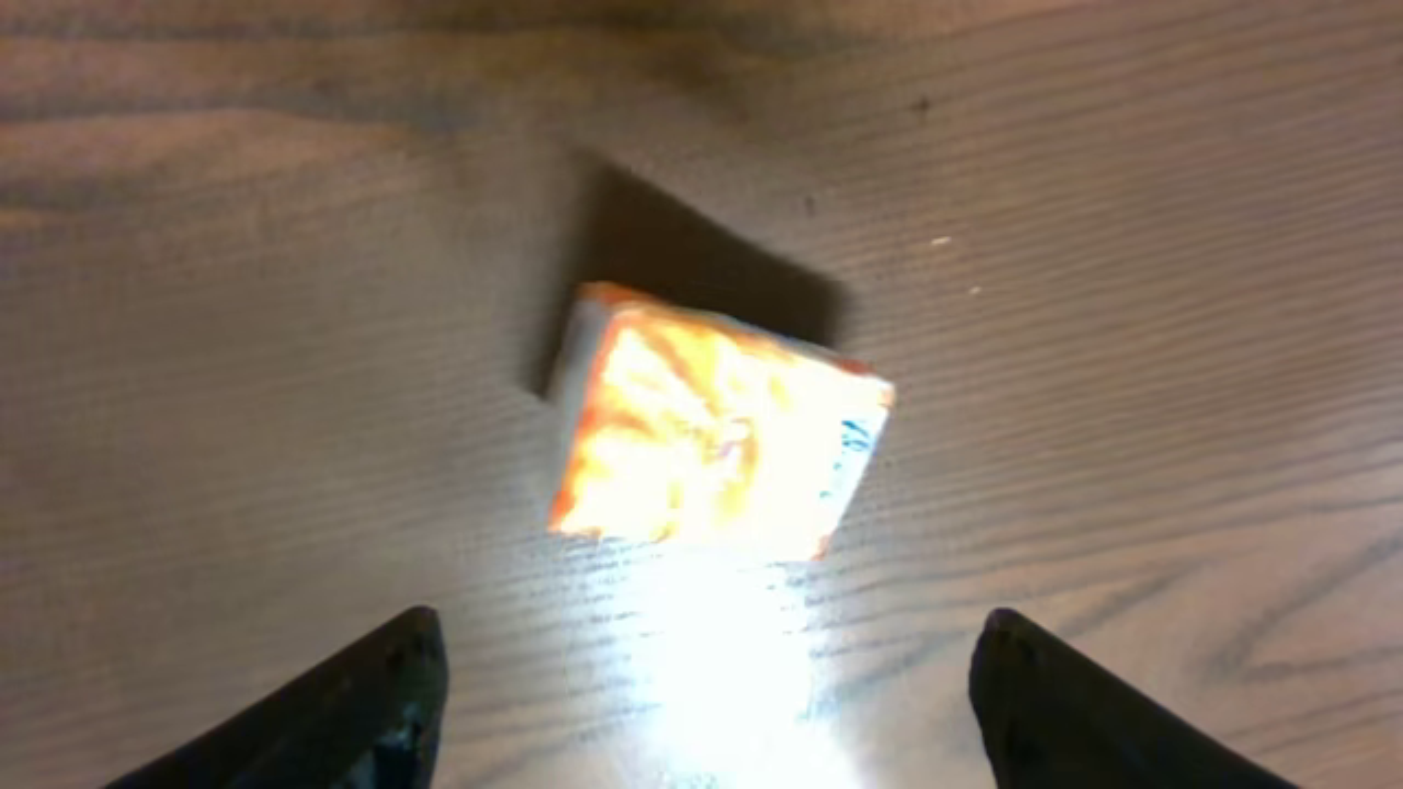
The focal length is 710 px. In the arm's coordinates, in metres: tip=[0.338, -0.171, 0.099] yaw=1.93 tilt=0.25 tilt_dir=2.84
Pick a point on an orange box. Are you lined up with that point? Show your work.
Orange box: pixel (724, 419)
Going straight down, the gripper lands at: (653, 457)
Gap right in the image ≈ 0.016 m
Gap up in the image ≈ 0.009 m
Image right, in the arm's axes = (cos(yaw), sin(yaw)) = (cos(1.93), sin(1.93)) = (-0.352, 0.936)
Image up, in the arm's axes = (-sin(yaw), cos(yaw)) = (-0.936, -0.352)
Move = gap right × image right + gap up × image up = 0.016 × (-0.352, 0.936) + 0.009 × (-0.936, -0.352) = (-0.014, 0.012) m
Target = tip + move = (0.338, -0.171) + (-0.014, 0.012) = (0.324, -0.159) m
Distance to move = √((-0.014)² + 0.012²) = 0.018 m
Lined up (within 0.02 m)? 0.018 < 0.02, so yes
